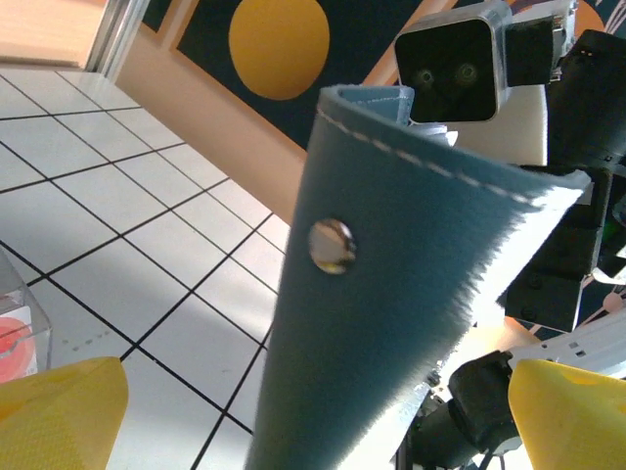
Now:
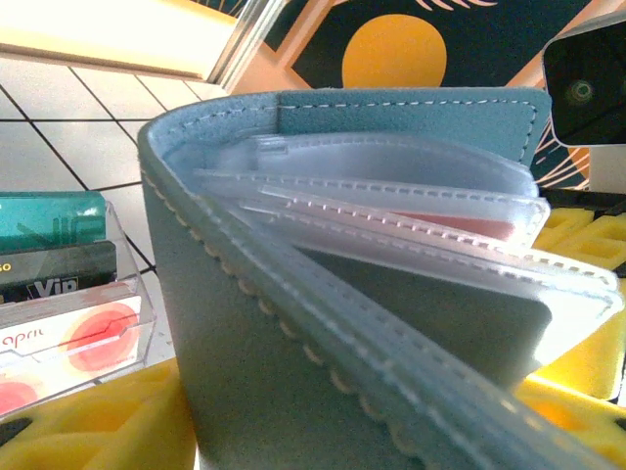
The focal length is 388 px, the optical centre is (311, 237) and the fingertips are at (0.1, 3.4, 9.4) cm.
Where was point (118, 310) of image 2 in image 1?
[4, 325]
